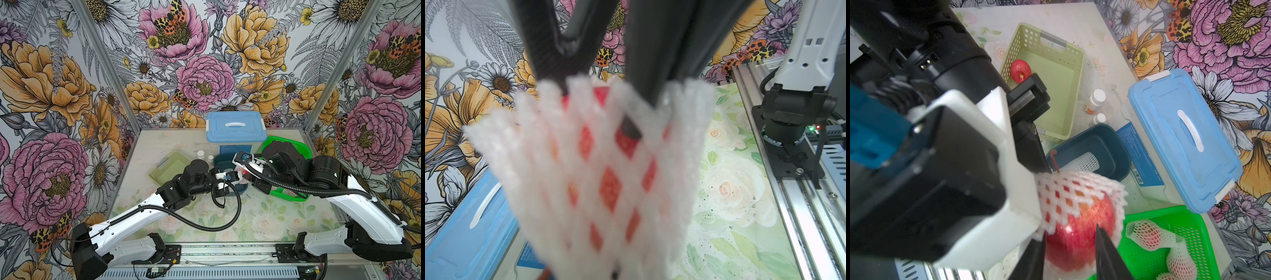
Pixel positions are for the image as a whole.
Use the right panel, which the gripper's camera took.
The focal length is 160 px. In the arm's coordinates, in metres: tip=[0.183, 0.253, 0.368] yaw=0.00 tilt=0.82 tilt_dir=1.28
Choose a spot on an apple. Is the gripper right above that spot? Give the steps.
Apple: at (1081, 222)
Where the gripper would land: (1069, 234)
Gap right in the image ~ 0.007 m
Gap up in the image ~ 0.006 m
Image right, in the arm's axes = (cos(yaw), sin(yaw)) = (cos(0.00), sin(0.00)) = (1.000, 0.000)
Image up, in the arm's axes = (-sin(yaw), cos(yaw)) = (0.000, 1.000)
Move = gap right * image right + gap up * image up = 0.007 * (1.000, 0.000) + 0.006 * (0.000, 1.000) = (0.007, 0.006) m
Goal = tip + move = (0.183, 0.253) + (0.007, 0.006) = (0.190, 0.259) m
Length of the move = sqrt(0.007**2 + 0.006**2) = 0.009 m
Lined up (within 0.02 m)? 0.009 < 0.02, so yes
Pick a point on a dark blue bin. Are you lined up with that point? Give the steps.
Dark blue bin: at (1121, 146)
Where the gripper would land: (1069, 234)
Gap right in the image ~ 0.256 m
Gap up in the image ~ 0.162 m
Image right, in the arm's axes = (cos(yaw), sin(yaw)) = (cos(0.00), sin(0.00)) = (1.000, 0.000)
Image up, in the arm's axes = (-sin(yaw), cos(yaw)) = (0.000, 1.000)
Move = gap right * image right + gap up * image up = 0.256 * (1.000, 0.000) + 0.162 * (0.000, 1.000) = (0.256, 0.162) m
Goal = tip + move = (0.183, 0.253) + (0.256, 0.162) = (0.439, 0.415) m
Length of the move = sqrt(0.256**2 + 0.162**2) = 0.303 m
Lined up (within 0.02 m)? 0.303 >= 0.02, so no
